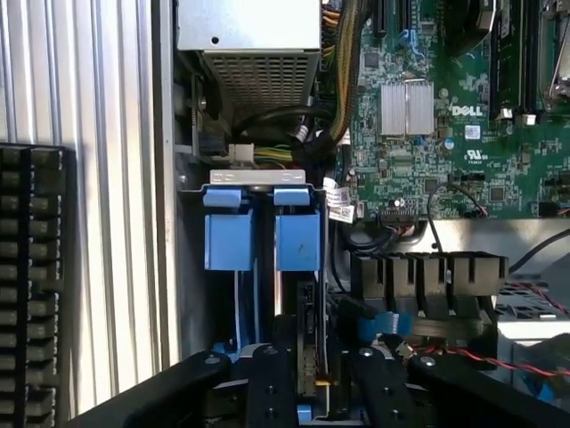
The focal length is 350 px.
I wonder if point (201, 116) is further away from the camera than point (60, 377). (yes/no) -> No
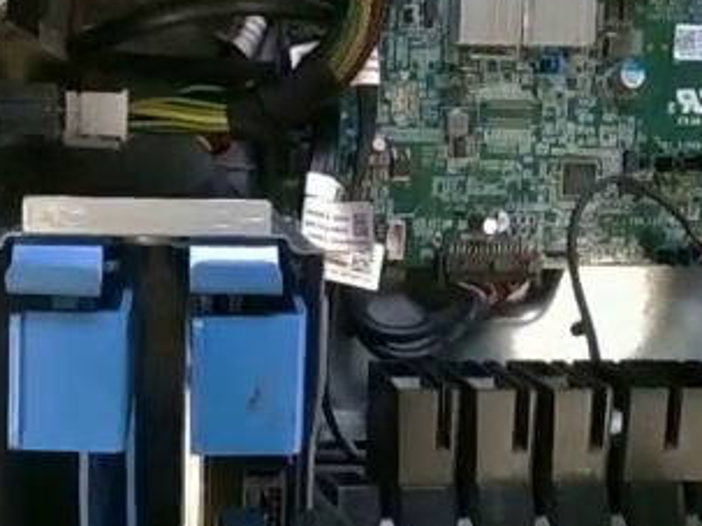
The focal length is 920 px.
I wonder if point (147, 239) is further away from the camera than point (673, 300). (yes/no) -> No
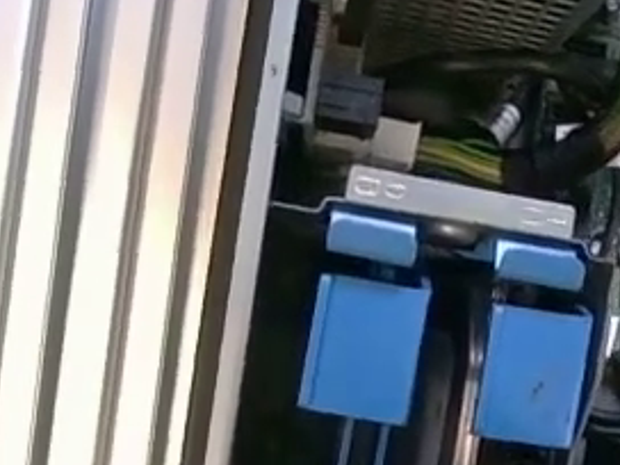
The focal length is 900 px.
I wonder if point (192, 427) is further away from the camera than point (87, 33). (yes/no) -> No
